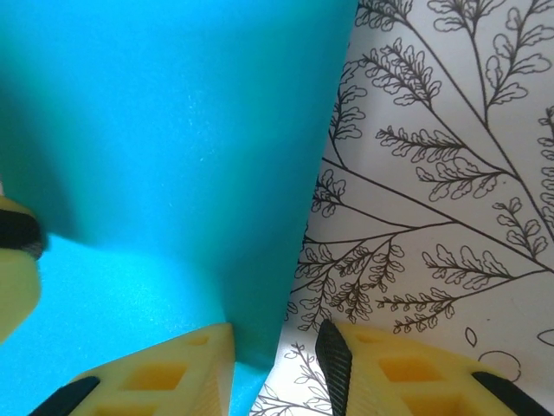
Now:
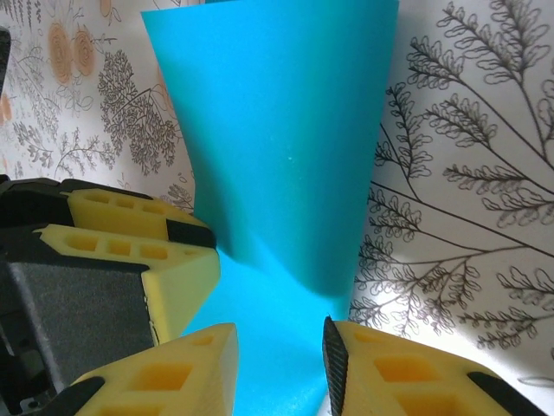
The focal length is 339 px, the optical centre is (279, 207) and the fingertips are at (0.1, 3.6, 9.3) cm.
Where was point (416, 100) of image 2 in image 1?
[352, 42]
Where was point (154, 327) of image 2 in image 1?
out of view
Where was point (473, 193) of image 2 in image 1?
[407, 161]
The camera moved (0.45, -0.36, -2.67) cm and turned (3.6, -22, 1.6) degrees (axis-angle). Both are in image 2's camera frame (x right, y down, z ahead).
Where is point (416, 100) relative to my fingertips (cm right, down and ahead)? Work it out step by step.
Same point in image 1: (352, 42)
Lens distortion: small
With the camera's turn undone = (352, 42) rotated by (-3.6, 22, -1.6) degrees = (498, 38)
Shift in x = 498 - 416 = 82 px
Pixels from centre = 498 - 279 = 219 px
Depth = (focal length * move right - pixels from centre * move ahead) / shift = (339 * 0.45 - 219 * (-2.67)) / 82 = (152.55 - (-584.73)) / 82 = 737.28 / 82 = 9.0 cm
Right of the camera = (x - centre x) * depth / focal length = (416 - 279) * 9.0 / 339 = 3.6 cm
Down from the camera = (y - centre y) * depth / focal length = (100 - 207) * 9.0 / 339 = -2.8 cm
Offset = (right, down, depth) - fingertips = (3.6, -2.8, 9.0) - (0.1, 3.6, 9.3) = (3.5, -6.4, -0.3) cm
If I closed now, would that point be between the fingertips? no
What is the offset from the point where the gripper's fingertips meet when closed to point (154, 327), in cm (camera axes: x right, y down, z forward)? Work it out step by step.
Same point in image 1: out of view, so can't triangulate
Depth ≈ 11.4 cm
Right of the camera = (x - centre x) * depth / focal length = (154 - 279) * 11.4 / 339 = -4.2 cm
Down from the camera = (y - centre y) * depth / focal length = (327 - 207) * 11.4 / 339 = 4.0 cm
Offset = (right, down, depth) - fingertips = (-4.2, 4.0, 11.4) - (0.1, 3.6, 9.3) = (-4.3, 0.4, 2.1) cm
If I closed now, would that point be between the fingertips? no
